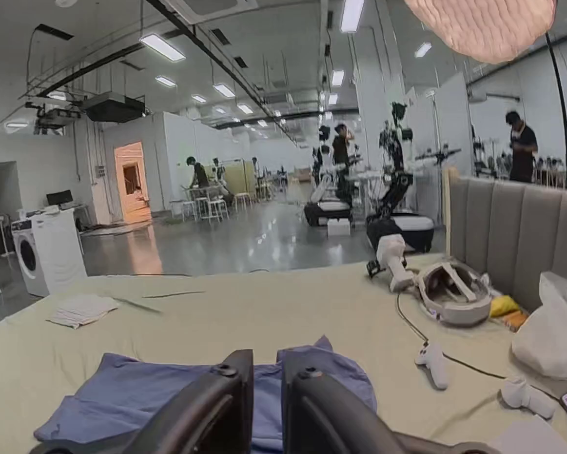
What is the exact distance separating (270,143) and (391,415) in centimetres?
808.9

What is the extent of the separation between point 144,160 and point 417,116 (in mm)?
7016

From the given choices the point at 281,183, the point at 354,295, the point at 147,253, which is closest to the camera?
the point at 354,295

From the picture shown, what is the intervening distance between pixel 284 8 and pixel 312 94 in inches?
121.02

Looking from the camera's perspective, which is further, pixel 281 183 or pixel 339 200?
pixel 281 183

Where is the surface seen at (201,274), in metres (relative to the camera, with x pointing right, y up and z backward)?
(-0.850, -0.486, -2.748)

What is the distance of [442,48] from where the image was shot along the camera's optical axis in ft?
22.19

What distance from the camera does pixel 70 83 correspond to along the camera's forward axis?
5847 millimetres

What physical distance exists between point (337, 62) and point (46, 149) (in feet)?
28.61

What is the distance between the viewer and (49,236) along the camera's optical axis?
2.15 m

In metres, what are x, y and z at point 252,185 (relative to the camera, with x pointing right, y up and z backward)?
(-0.863, 1.148, -7.606)

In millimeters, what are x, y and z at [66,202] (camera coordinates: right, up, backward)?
(-6158, 740, -6251)

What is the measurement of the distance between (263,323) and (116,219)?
8.40 meters

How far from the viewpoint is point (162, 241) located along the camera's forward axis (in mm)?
4567

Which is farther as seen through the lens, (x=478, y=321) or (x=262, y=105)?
(x=262, y=105)

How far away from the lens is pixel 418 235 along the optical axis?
2.62 metres

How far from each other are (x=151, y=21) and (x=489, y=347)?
775.8 centimetres

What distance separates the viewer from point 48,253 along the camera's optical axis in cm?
212.0

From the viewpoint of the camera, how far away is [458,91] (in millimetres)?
2313

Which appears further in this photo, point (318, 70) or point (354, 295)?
point (318, 70)

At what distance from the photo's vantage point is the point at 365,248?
305.0 centimetres

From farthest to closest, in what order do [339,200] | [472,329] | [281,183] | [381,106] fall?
[281,183] > [381,106] > [339,200] > [472,329]

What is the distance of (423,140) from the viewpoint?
3.67 meters
